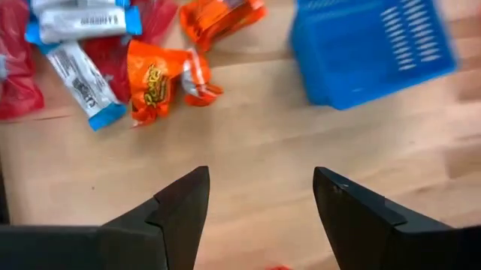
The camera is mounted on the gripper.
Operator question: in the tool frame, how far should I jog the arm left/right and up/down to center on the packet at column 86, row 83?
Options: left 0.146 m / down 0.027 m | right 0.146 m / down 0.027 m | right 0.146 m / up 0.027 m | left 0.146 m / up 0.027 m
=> left 0.146 m / up 0.027 m
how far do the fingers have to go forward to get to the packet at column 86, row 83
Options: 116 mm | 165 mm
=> 116 mm
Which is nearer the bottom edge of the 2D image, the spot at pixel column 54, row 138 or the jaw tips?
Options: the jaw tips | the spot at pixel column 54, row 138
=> the jaw tips
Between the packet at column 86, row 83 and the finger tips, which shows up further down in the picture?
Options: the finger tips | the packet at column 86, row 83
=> the finger tips
